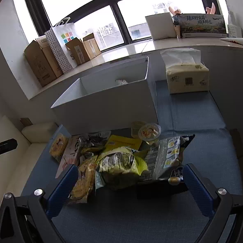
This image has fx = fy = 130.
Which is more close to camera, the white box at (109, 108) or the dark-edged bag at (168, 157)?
the dark-edged bag

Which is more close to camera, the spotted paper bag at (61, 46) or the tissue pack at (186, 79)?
the tissue pack

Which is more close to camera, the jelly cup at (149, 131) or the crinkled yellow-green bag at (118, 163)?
the crinkled yellow-green bag

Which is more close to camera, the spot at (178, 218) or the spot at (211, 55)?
the spot at (178, 218)

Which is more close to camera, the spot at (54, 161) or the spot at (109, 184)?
the spot at (109, 184)

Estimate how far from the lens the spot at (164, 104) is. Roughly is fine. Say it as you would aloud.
thirty-five centimetres

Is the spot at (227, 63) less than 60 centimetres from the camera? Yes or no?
yes

